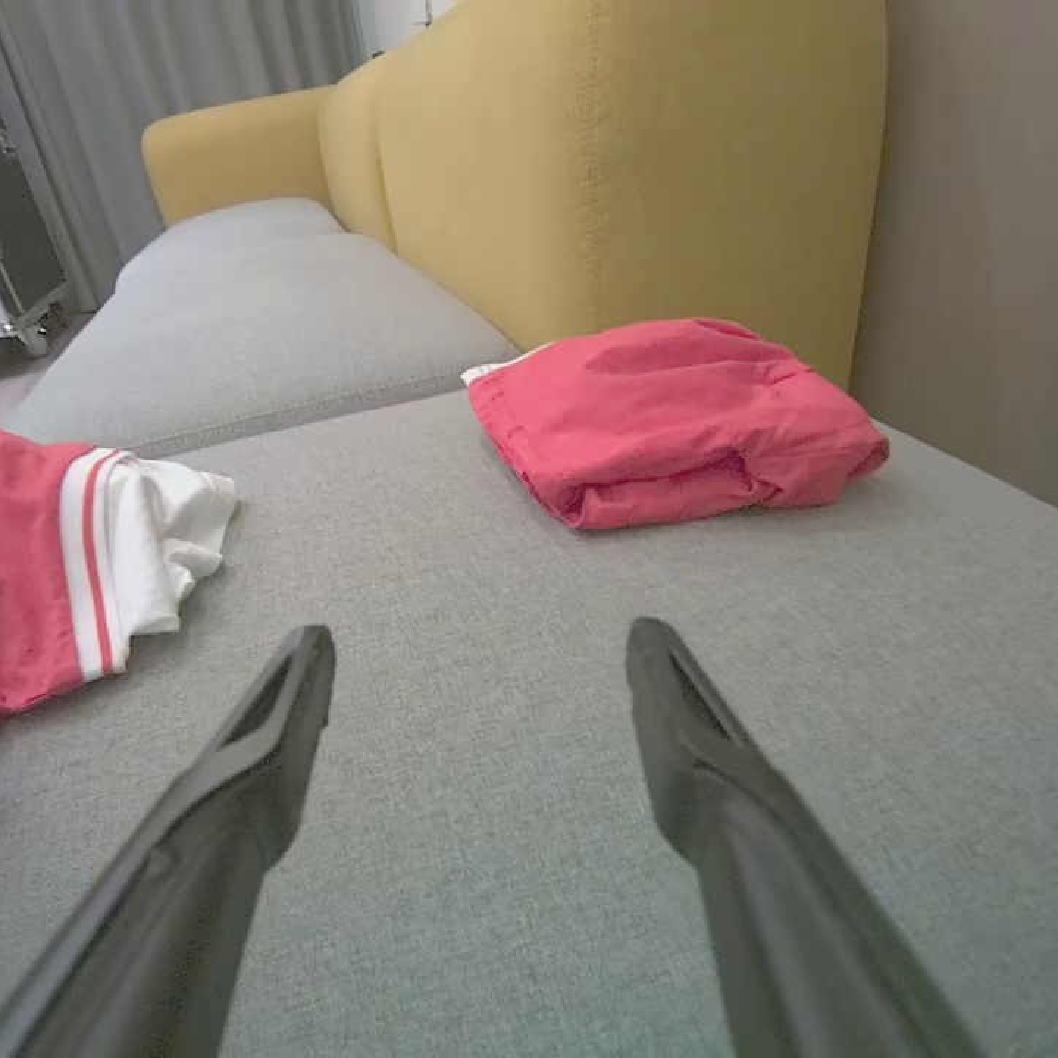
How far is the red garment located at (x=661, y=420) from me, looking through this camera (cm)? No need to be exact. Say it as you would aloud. Thirty-three centimetres
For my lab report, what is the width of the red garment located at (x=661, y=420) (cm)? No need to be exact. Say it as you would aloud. Sixteen centimetres
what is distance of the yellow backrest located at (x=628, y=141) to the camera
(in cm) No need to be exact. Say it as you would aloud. Fifty-eight centimetres
